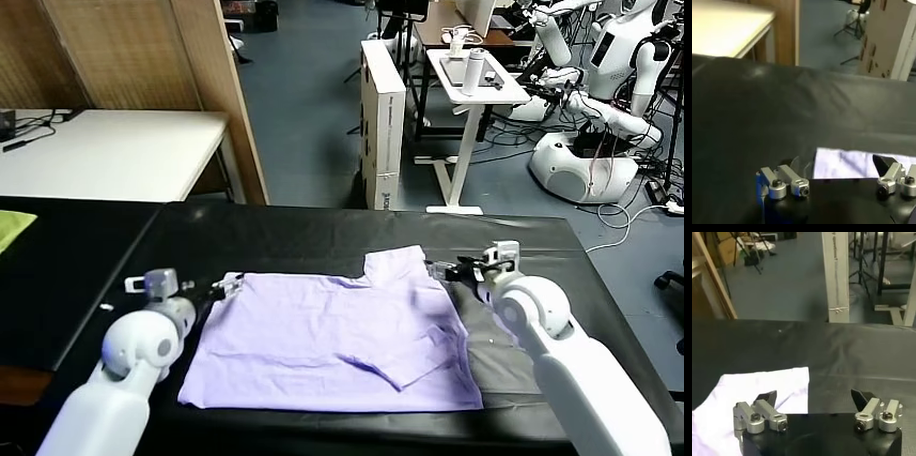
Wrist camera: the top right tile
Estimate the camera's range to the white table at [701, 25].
Its depth is about 72.0 centimetres.
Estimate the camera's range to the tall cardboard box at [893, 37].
Its depth is about 108.3 centimetres.
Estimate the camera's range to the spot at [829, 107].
Its depth is about 38.1 centimetres.
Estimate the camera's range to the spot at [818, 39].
Its depth is about 303.2 centimetres.
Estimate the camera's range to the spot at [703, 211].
Its depth is about 23.0 centimetres.
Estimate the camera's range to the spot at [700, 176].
Its depth is about 26.3 centimetres.
